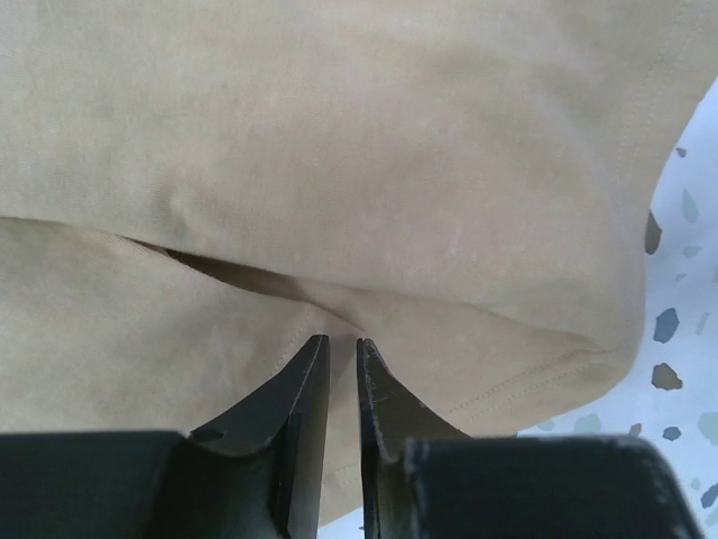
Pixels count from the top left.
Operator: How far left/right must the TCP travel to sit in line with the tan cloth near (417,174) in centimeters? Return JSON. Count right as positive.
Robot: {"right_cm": 2.5}
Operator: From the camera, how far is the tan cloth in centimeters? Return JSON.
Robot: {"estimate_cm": 13.6}
